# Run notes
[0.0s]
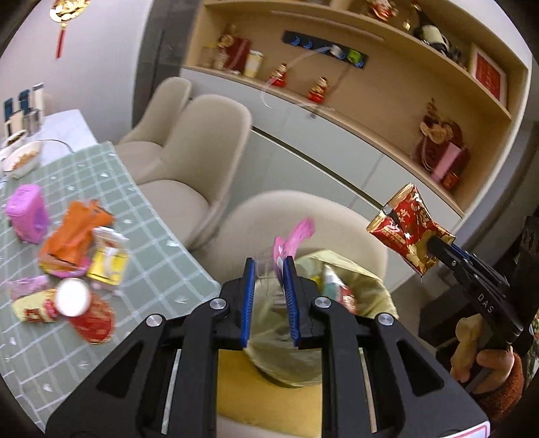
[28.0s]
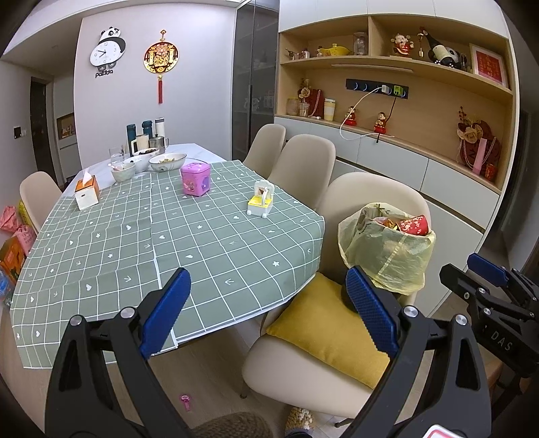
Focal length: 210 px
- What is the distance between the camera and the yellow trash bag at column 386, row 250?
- Around 39.8 cm
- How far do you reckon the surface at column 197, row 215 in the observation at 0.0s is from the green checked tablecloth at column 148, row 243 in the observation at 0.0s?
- Around 56.8 cm
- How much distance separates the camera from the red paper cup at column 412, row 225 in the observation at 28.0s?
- Around 42.8 cm
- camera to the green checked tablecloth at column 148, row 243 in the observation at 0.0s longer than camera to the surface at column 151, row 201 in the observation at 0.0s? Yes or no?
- No
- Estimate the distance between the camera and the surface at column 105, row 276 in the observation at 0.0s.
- Around 21.9 cm
